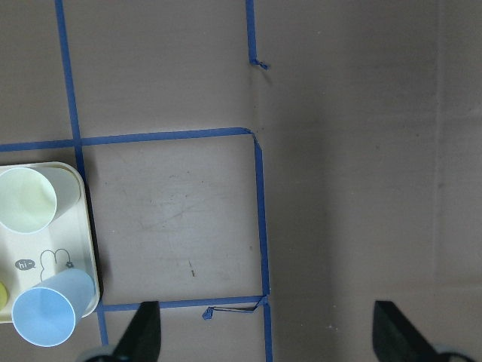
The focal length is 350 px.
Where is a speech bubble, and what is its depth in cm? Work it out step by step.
Pixel: (24, 264)
Opposite edges: (15, 265), (35, 265)
Apparent size = 35 - 15 = 20 px
True size ≈ 2.8 cm
Depth = focal length * true size / apparent size = 350 * 2.8 / 20 = 49.0 cm
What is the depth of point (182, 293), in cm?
49.9
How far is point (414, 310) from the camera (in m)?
0.50
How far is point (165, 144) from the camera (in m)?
0.47
